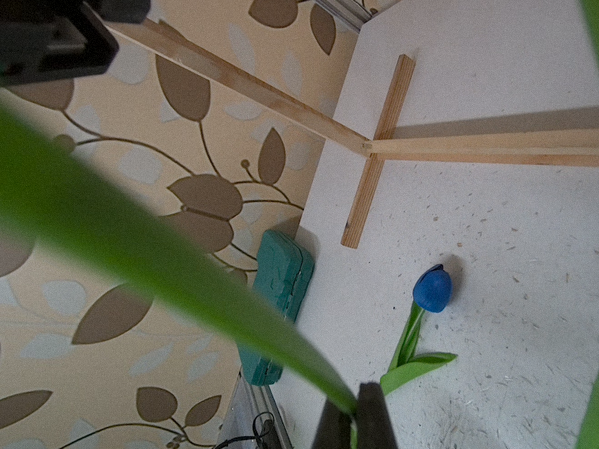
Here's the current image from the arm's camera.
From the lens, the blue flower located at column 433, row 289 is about 264 mm away.
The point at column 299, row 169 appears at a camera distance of 701 mm.
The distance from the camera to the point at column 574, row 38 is 226 mm.
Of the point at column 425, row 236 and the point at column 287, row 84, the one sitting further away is the point at column 287, row 84.
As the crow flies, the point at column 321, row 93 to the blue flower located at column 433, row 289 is 533 mm.
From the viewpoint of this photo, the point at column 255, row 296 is 68 mm away.
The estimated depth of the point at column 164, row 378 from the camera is 715 mm.
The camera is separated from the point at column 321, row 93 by 681 mm.
